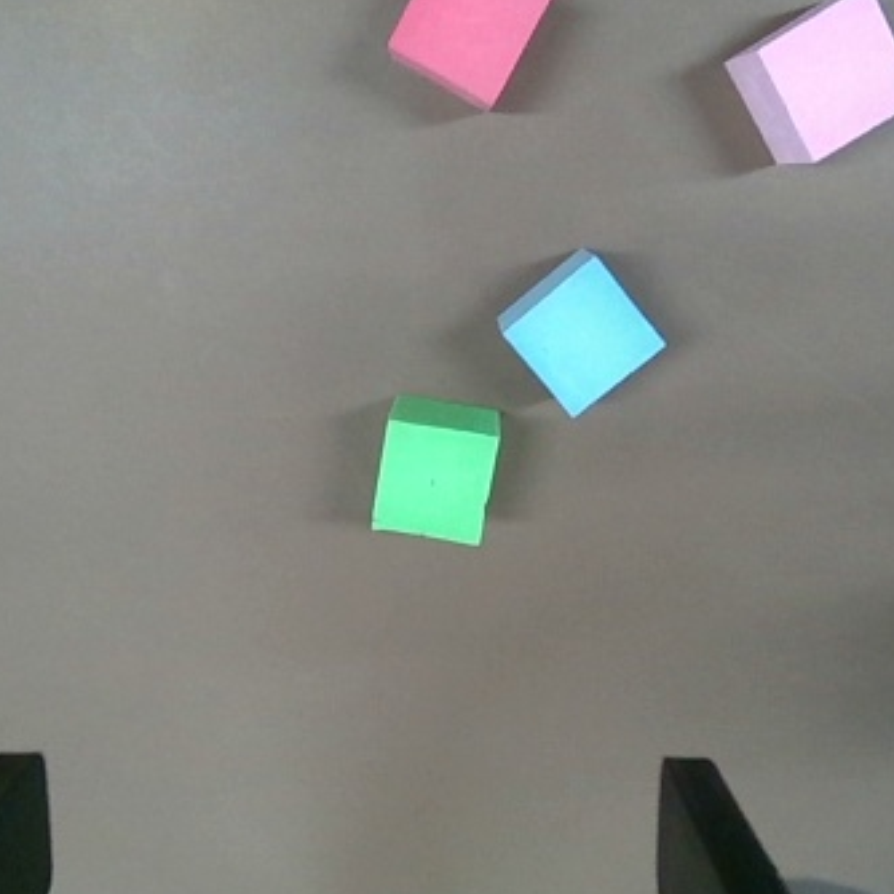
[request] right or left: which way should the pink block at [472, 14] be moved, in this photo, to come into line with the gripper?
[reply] Left.
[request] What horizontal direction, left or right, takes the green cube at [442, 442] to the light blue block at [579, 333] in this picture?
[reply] Right.
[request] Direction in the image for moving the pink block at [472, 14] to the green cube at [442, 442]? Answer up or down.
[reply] Down.
